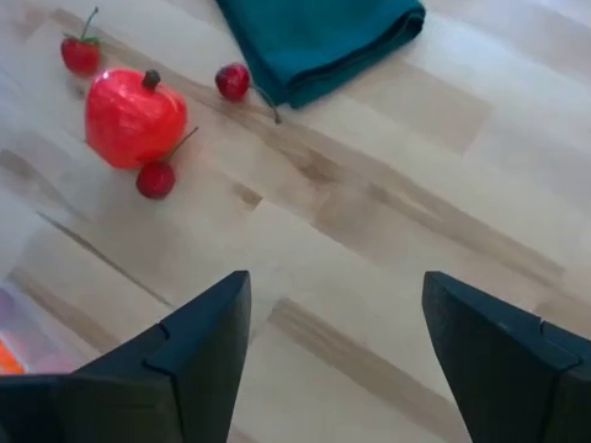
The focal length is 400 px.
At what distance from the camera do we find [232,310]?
3.30 inches

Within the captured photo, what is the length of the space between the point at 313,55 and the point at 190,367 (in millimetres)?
240

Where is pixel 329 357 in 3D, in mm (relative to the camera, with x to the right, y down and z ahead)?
(19, 77, 228)

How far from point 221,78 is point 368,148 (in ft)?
0.347

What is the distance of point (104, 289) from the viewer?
0.250m

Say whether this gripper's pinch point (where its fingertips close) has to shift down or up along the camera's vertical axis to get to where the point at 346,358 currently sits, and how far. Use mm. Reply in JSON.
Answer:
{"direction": "down", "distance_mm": 59}

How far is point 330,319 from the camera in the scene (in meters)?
0.233

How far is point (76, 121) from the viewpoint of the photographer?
0.927ft

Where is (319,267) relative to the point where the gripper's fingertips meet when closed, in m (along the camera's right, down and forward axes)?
(0.000, 0.009, 0.132)

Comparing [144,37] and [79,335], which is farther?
[144,37]

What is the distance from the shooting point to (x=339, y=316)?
0.233 meters

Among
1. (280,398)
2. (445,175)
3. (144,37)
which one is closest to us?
(280,398)

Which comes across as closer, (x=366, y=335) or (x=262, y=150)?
(x=366, y=335)

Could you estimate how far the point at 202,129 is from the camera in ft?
0.891

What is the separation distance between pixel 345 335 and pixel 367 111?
0.471 feet

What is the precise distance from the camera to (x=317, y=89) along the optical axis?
26.3cm

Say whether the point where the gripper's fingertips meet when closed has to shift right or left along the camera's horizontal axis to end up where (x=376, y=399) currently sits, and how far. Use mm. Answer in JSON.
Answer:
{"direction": "right", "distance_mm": 30}

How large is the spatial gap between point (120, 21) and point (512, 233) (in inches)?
12.23

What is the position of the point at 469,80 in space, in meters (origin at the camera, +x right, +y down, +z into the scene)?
(0.116, -0.094, 0.263)

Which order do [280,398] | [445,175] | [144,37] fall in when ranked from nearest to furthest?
[280,398]
[445,175]
[144,37]

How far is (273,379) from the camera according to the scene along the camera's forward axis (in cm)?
22.8

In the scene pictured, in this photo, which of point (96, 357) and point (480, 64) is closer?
point (96, 357)

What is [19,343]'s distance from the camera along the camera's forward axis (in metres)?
0.245

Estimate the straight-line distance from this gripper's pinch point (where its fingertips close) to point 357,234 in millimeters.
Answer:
137

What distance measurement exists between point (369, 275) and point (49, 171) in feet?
0.730

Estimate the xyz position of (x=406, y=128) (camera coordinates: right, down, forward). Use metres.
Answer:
(0.073, -0.060, 0.258)

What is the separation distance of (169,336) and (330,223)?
184 millimetres
